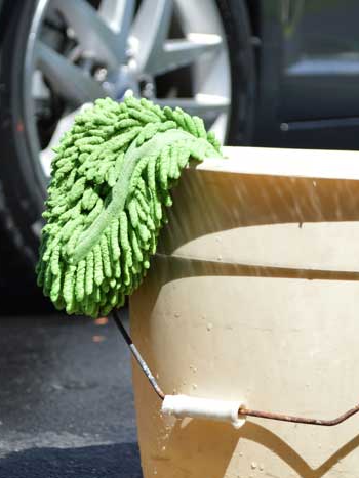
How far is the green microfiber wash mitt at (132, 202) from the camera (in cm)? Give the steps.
Edge pixels: (179, 108), (53, 305)
Real span ≈ 15.6 cm
Span in pixels = √((179 - 53)² + (305 - 108)²) = 234 px
Focal length ≈ 2310 px
Distance from the camera = focal length × real span / span in pixels = 2310 × 15.6 / 234 = 154.0 cm
